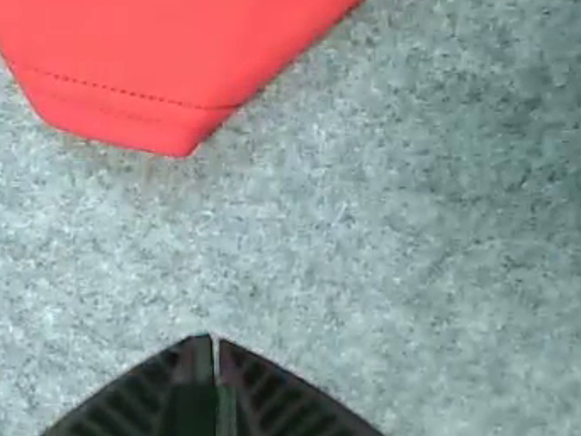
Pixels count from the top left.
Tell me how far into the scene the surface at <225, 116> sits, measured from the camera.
20.1 cm
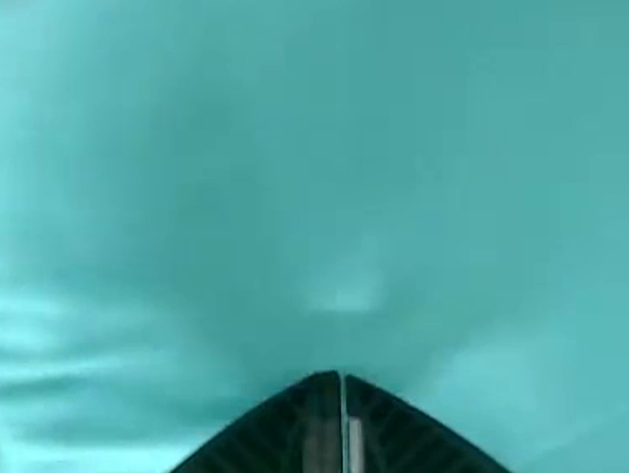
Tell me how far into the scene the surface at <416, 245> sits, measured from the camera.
12.3 cm
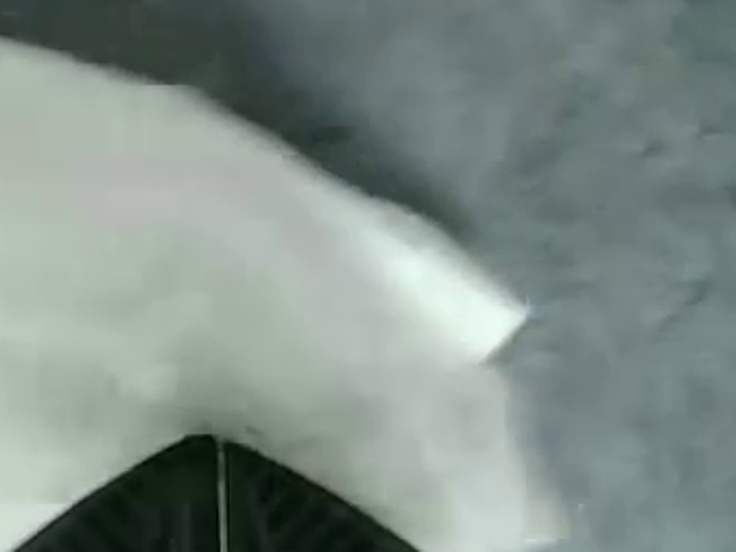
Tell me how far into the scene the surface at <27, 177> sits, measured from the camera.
11.1 cm
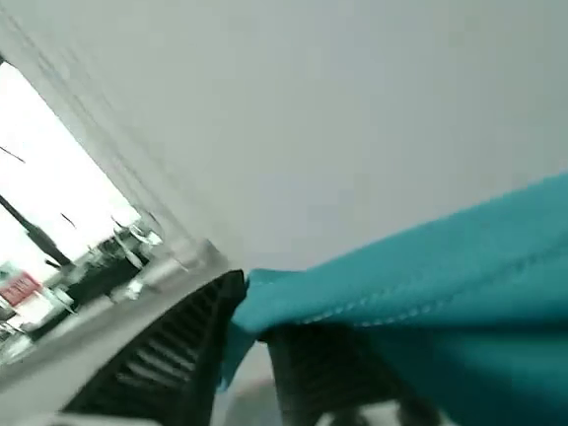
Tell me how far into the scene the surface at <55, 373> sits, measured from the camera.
103.8 cm
